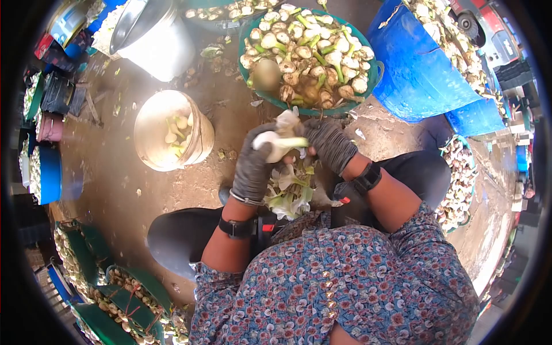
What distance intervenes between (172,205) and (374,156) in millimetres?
968

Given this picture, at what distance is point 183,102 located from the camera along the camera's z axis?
0.615 m

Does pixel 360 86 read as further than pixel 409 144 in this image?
No

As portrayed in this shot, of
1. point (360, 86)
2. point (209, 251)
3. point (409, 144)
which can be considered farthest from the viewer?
point (409, 144)

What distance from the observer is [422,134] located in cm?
76.0

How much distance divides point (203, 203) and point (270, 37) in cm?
70.9

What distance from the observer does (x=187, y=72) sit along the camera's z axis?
0.696m

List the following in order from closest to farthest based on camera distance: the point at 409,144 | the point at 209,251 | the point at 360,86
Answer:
the point at 209,251 → the point at 360,86 → the point at 409,144

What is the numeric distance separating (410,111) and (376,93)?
18.7 cm

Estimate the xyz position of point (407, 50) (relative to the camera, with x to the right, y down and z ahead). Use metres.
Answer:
(0.434, -0.377, 0.383)

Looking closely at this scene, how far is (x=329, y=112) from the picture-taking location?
21.47 inches

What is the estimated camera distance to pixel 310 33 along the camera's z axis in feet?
1.686

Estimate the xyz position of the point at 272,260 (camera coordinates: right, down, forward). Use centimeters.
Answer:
(-0.9, 15.1, 24.1)

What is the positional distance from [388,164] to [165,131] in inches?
31.91

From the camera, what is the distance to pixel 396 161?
1.270 ft

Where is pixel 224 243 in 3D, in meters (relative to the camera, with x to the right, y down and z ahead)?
(-0.097, 0.145, 0.283)

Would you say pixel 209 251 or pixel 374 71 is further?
pixel 374 71

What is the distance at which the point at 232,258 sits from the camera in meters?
0.282

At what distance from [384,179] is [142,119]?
0.722 meters

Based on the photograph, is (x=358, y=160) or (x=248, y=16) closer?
(x=358, y=160)

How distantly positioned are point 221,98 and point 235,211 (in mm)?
588

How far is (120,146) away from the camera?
695 millimetres

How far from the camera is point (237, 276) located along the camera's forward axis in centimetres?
27.5
